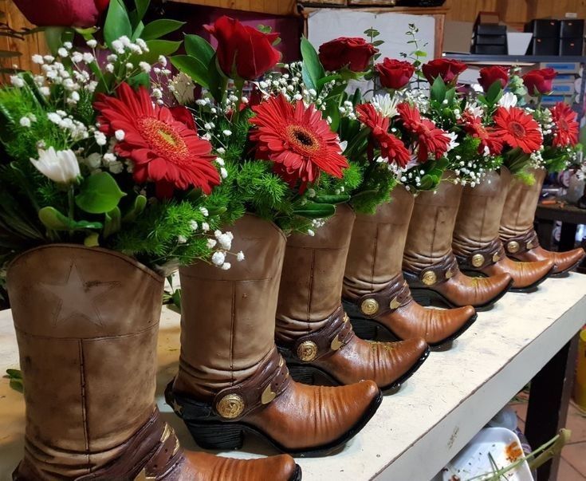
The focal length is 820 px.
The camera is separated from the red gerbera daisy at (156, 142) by fifty-seven centimetres.
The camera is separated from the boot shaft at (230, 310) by seventy-three centimetres.
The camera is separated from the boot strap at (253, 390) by seventy-six centimetres.
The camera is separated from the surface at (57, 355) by sixty-two centimetres.
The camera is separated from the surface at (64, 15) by fifty-nine centimetres.
